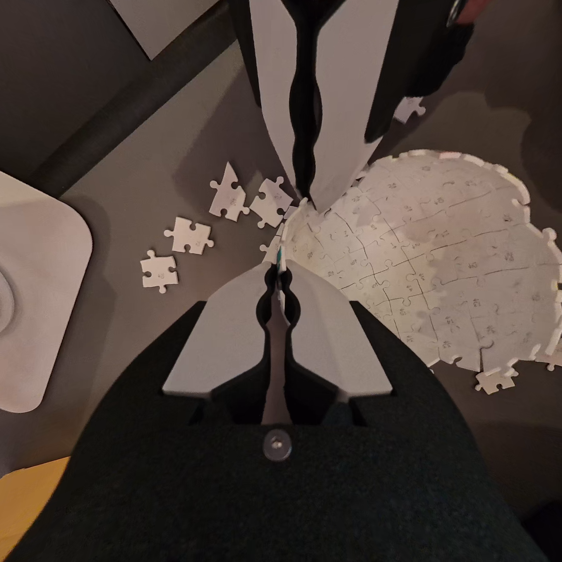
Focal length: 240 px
- Please tell me the depth of the spot at pixel (23, 351) as seen from the camera. (Unit: cm)
- 22cm
- Camera-to-spot at pixel (366, 335) range? (Unit: cm)
- 8cm
- Say which is more distant from the camera: the spot at pixel (164, 352) or the spot at pixel (75, 371).
- the spot at pixel (75, 371)
- Order the spot at pixel (173, 178) and the spot at pixel (476, 252) by distance to the camera: which is closest?
- the spot at pixel (476, 252)
- Range to the spot at pixel (104, 56)? (Unit: cm)
- 16cm
